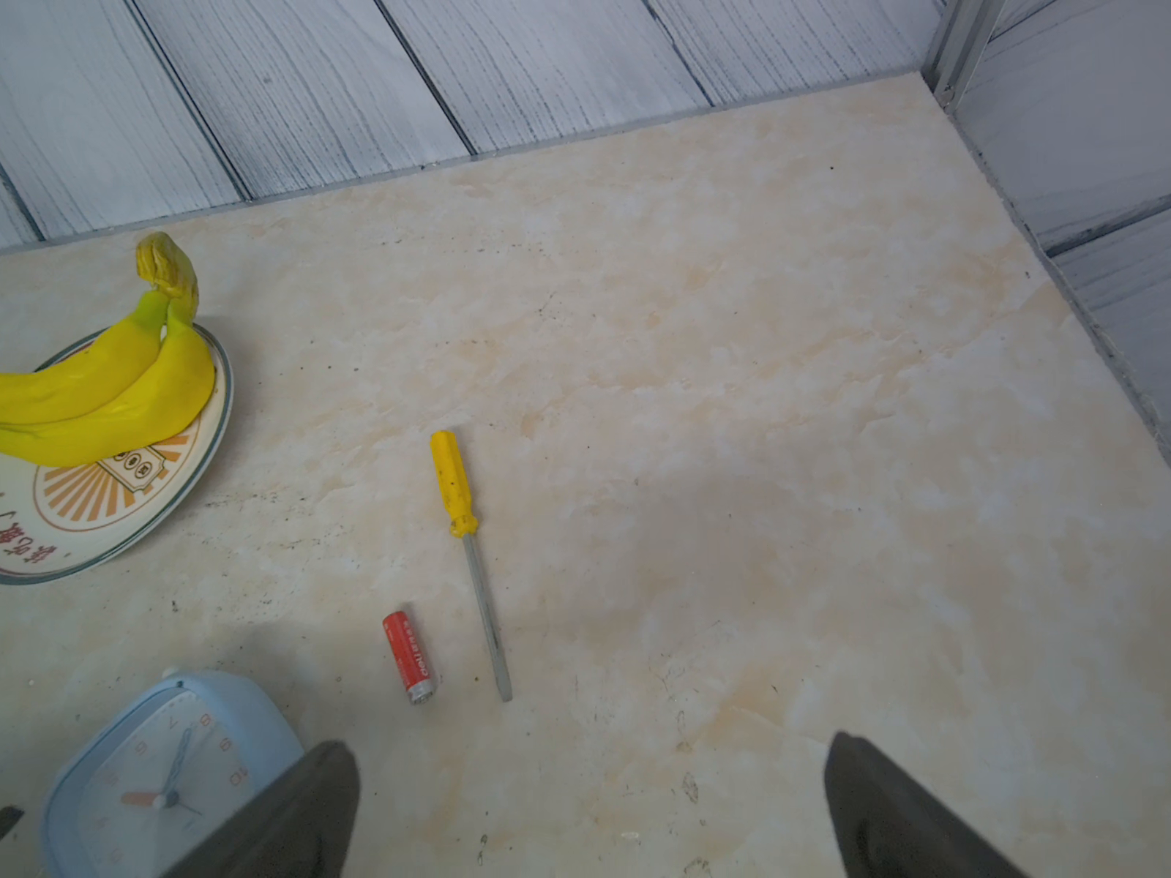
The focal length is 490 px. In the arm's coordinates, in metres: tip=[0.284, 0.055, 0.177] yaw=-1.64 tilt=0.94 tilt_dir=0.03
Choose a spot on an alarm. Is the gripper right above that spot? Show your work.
Alarm: pixel (200, 745)
Spot straight below the gripper: (641, 738)
Offset right in the picture ≈ -0.219 m
Offset up in the picture ≈ -0.004 m
Picture right, in the arm's axes = (cos(yaw), sin(yaw)) = (cos(-1.64), sin(-1.64)) = (-0.069, -0.998)
Picture up, in the arm's axes = (-sin(yaw), cos(yaw)) = (0.998, -0.069)
Move = offset right * picture right + offset up * picture up = -0.219 * (-0.069, -0.998) + (-0.004) * (0.998, -0.069) = (0.011, 0.219) m
New position = tip + move = (0.284, 0.055) + (0.011, 0.219) = (0.295, 0.274) m
Length of the move = sqrt(0.011^2 + 0.219^2) = 0.219 m
Lined up (within 0.02 m)? 0.219 >= 0.02, so no
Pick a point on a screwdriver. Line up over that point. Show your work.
Screwdriver: pixel (454, 486)
Spot straight below the gripper: (641, 738)
Offset right in the picture ≈ -0.108 m
Offset up in the picture ≈ 0.126 m
Picture right, in the arm's axes = (cos(yaw), sin(yaw)) = (cos(-1.64), sin(-1.64)) = (-0.069, -0.998)
Picture up, in the arm's axes = (-sin(yaw), cos(yaw)) = (0.998, -0.069)
Move = offset right * picture right + offset up * picture up = -0.108 * (-0.069, -0.998) + 0.126 * (0.998, -0.069) = (0.133, 0.099) m
New position = tip + move = (0.284, 0.055) + (0.133, 0.099) = (0.417, 0.154) m
Length of the move = sqrt(0.133^2 + 0.099^2) = 0.166 m
Lined up to begin with (within 0.02 m)? 0.166 >= 0.02, so no
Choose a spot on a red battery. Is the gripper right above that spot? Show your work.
Red battery: pixel (405, 647)
Spot straight below the gripper: (641, 738)
Offset right in the picture ≈ -0.125 m
Offset up in the picture ≈ 0.040 m
Picture right, in the arm's axes = (cos(yaw), sin(yaw)) = (cos(-1.64), sin(-1.64)) = (-0.069, -0.998)
Picture up, in the arm's axes = (-sin(yaw), cos(yaw)) = (0.998, -0.069)
Move = offset right * picture right + offset up * picture up = -0.125 * (-0.069, -0.998) + 0.040 * (0.998, -0.069) = (0.049, 0.122) m
New position = tip + move = (0.284, 0.055) + (0.049, 0.122) = (0.333, 0.177) m
Length of the move = sqrt(0.049^2 + 0.122^2) = 0.131 m
Lined up (within 0.02 m)? 0.131 >= 0.02, so no
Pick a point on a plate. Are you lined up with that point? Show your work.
Plate: pixel (39, 522)
Spot straight below the gripper: (641, 738)
Offset right in the picture ≈ -0.397 m
Offset up in the picture ≈ 0.118 m
Picture right, in the arm's axes = (cos(yaw), sin(yaw)) = (cos(-1.64), sin(-1.64)) = (-0.069, -0.998)
Picture up, in the arm's axes = (-sin(yaw), cos(yaw)) = (0.998, -0.069)
Move = offset right * picture right + offset up * picture up = -0.397 * (-0.069, -0.998) + 0.118 * (0.998, -0.069) = (0.145, 0.388) m
New position = tip + move = (0.284, 0.055) + (0.145, 0.388) = (0.429, 0.443) m
Length of the move = sqrt(0.145^2 + 0.388^2) = 0.414 m
Lined up (within 0.02 m)? 0.414 >= 0.02, so no
